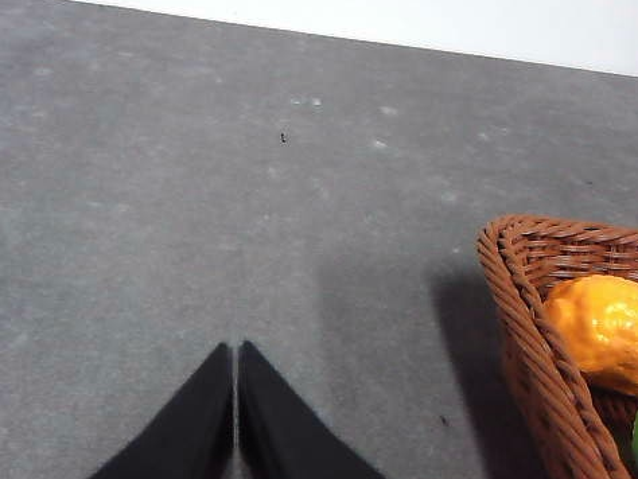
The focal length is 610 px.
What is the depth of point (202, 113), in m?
0.50
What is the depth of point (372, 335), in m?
0.31
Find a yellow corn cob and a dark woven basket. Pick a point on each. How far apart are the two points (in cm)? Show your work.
Yellow corn cob: pixel (602, 326), depth ~ 25.0 cm
Dark woven basket: pixel (551, 358), depth ~ 21.3 cm
Gap in the image plane ~ 3.9 cm
Depth gap = 25.0 - 21.3 = 3.7 cm
Straight-line distance = sqrt(gap in the image plane**2 + depth gap**2) = sqrt(3.9**2 + 3.7**2) = 5.4 cm
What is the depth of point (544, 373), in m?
0.21
